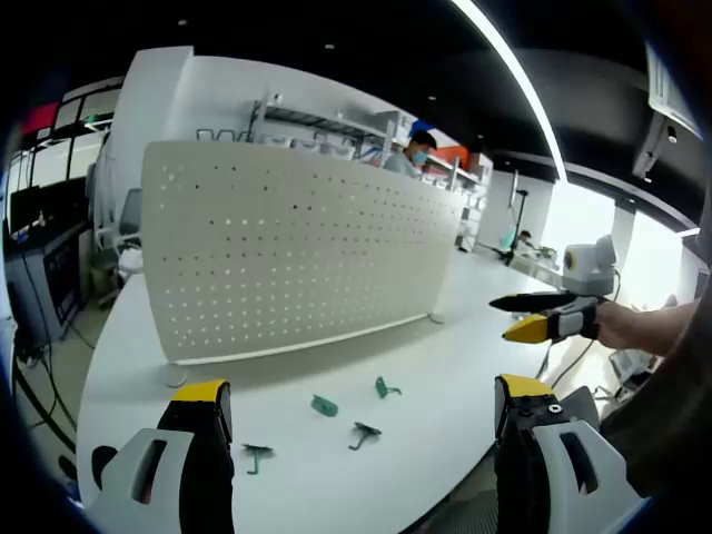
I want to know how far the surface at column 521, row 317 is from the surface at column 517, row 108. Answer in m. I'd say 3.196 metres.
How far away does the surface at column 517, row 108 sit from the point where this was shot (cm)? 212.6 centimetres, roughly.
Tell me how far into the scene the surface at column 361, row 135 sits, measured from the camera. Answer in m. 2.703 metres.
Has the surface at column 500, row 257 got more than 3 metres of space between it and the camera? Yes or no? No.
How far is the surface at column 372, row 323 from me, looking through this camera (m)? I'd say 0.566 metres.
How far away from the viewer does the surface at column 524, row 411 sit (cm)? I'd say 6.7 centimetres.
